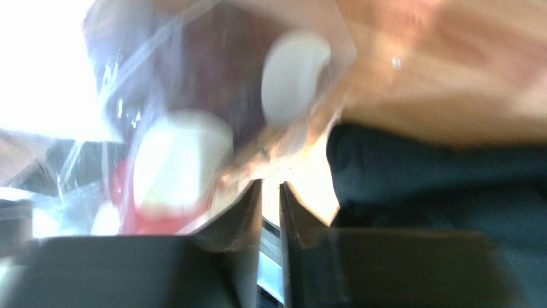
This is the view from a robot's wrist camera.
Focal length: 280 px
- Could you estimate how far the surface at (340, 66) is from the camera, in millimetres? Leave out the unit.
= 110
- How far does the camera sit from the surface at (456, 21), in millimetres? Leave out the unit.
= 76
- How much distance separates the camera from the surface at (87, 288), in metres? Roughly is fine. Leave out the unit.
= 0.03
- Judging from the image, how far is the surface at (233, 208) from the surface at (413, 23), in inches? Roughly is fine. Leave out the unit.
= 3
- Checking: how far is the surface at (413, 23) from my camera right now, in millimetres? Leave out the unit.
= 82
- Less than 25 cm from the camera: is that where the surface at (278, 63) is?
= Yes.
